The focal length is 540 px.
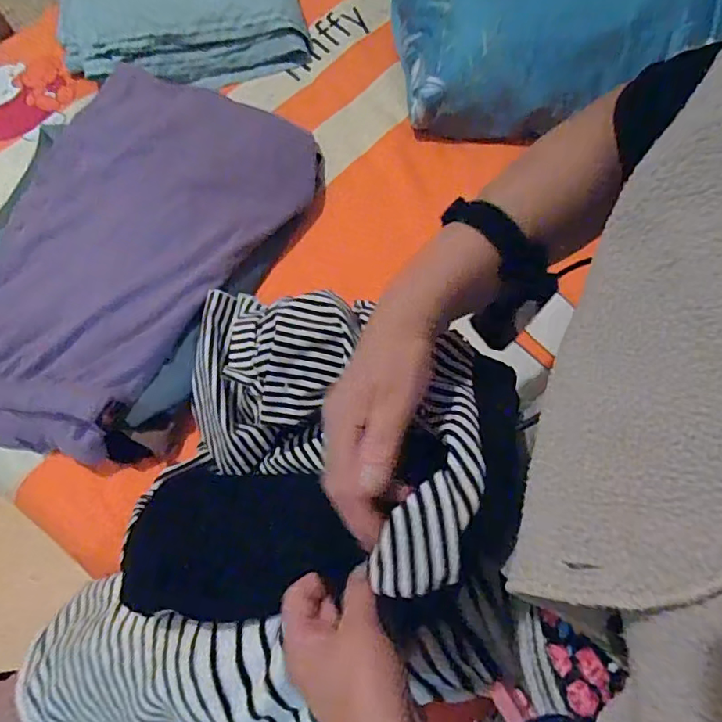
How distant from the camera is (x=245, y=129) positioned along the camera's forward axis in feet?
2.160

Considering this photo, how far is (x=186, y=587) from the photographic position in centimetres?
43.4

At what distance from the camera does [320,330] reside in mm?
460

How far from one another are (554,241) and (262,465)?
314 millimetres

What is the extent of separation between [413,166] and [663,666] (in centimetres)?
60.4

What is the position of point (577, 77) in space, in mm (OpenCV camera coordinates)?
(253, -331, 601)

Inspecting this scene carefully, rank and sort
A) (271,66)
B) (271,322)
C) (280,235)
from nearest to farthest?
(271,322) → (280,235) → (271,66)

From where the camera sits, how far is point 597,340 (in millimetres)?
242

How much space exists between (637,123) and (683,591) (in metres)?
0.271

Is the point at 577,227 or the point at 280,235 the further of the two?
the point at 280,235

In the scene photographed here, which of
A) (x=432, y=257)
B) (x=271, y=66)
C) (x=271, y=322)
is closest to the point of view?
(x=432, y=257)

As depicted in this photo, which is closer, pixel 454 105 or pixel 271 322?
pixel 271 322

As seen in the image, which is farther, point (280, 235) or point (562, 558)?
point (280, 235)

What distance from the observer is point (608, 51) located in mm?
589

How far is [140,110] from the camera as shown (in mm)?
656

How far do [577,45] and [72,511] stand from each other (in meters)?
0.756

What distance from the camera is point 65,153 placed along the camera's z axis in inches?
25.20

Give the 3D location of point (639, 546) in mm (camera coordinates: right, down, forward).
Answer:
(104, 69, 202)

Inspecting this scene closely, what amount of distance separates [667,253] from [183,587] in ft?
1.323

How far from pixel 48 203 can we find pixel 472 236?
51.9 cm

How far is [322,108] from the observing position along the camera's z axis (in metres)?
0.744

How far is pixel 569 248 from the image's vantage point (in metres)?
0.379

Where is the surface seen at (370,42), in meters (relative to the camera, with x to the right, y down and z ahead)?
(0.014, -0.450, 0.736)
